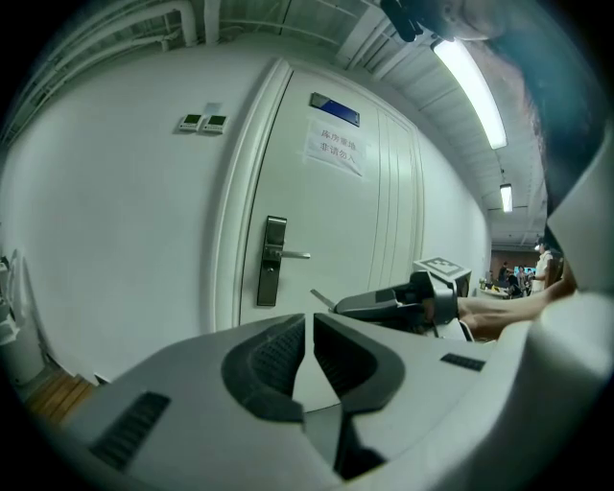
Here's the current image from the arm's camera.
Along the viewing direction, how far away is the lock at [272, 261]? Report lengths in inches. The camera is 20.2in from the lock at [272, 261].
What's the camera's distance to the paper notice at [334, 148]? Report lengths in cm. 59.5cm.
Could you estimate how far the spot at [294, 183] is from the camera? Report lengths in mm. I'd say 541mm.
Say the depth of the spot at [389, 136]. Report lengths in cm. The camera is 73.8cm from the spot at [389, 136].
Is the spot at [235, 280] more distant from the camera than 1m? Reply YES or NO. NO.
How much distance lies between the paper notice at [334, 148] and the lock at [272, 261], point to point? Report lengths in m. It comes to 0.575m.
